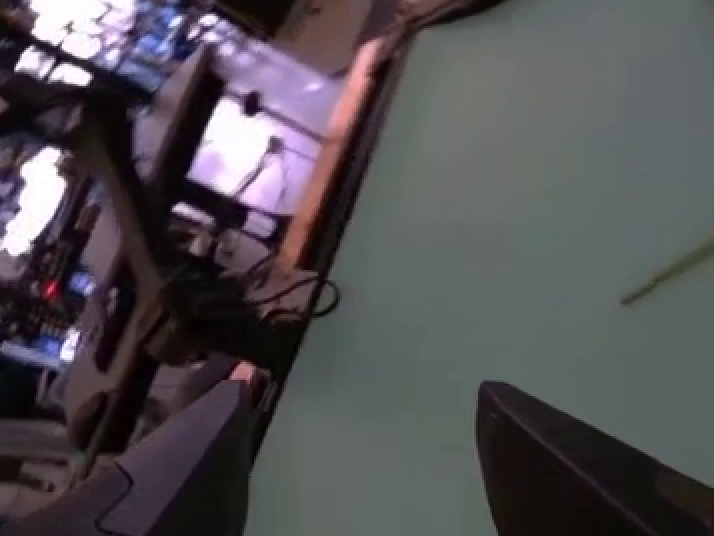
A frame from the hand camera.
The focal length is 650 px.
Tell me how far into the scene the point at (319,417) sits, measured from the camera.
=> about 574 mm
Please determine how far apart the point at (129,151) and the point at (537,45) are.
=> about 403 mm
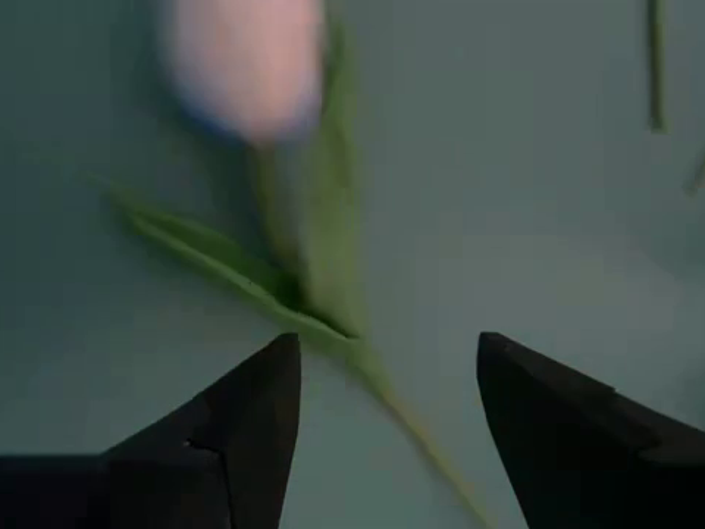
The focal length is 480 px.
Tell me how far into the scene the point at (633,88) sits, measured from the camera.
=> about 260 mm
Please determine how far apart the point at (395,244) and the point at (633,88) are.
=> about 179 mm
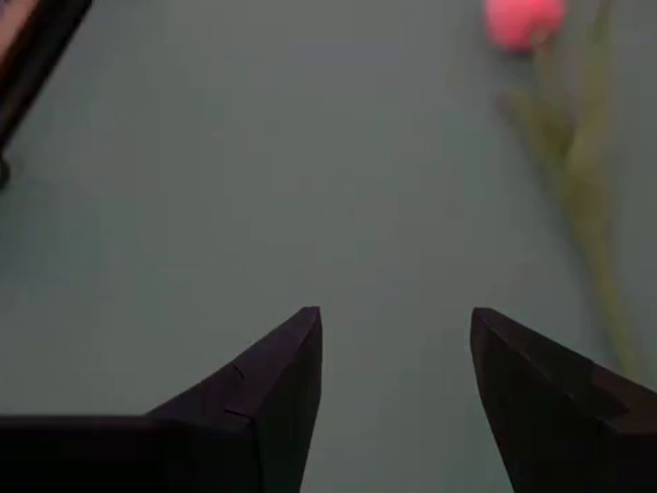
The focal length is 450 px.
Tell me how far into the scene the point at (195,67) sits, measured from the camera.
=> about 310 mm
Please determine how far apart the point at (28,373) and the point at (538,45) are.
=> about 355 mm
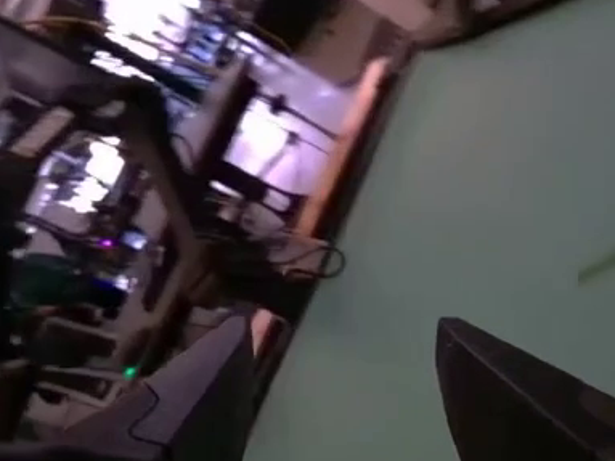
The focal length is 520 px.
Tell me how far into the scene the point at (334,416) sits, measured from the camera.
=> about 510 mm
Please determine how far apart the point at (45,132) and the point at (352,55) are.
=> about 3323 mm
